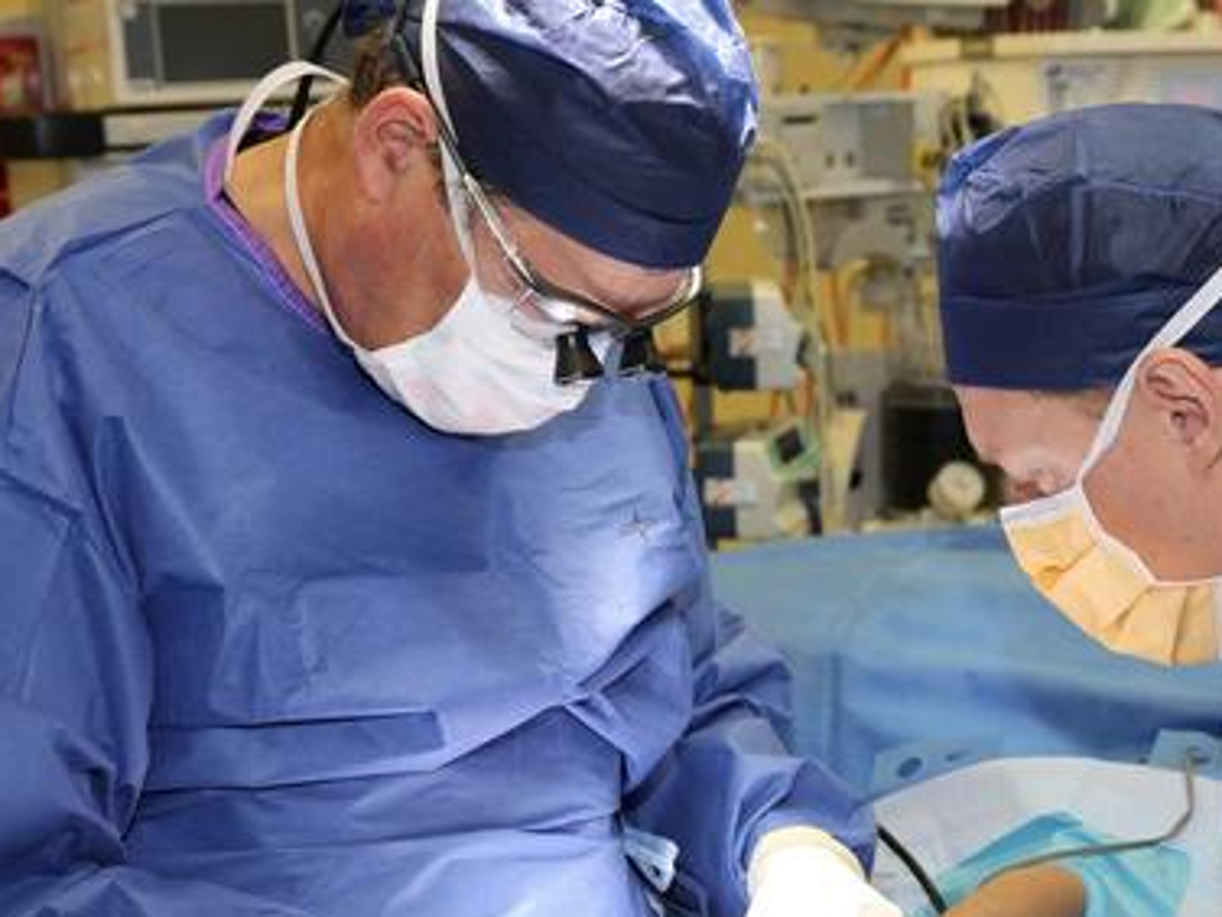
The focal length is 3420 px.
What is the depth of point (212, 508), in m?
1.723
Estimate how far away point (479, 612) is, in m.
1.816
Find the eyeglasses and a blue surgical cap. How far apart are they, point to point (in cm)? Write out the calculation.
Eyeglasses: at (531, 284), depth ≈ 174.4 cm
Blue surgical cap: at (1139, 245), depth ≈ 165.0 cm
Difference in the image plane ≈ 30.0 cm
Depth difference = 174.4 - 165.0 = 9.4 cm
Straight-line distance = √(difference in the image plane² + depth difference²) = √(30.0² + 9.4²) = 31.4 cm
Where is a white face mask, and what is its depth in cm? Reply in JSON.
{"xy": [446, 352], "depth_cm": 177.0}
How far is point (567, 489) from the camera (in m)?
1.885
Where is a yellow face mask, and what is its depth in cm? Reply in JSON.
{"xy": [1113, 567], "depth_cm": 172.4}
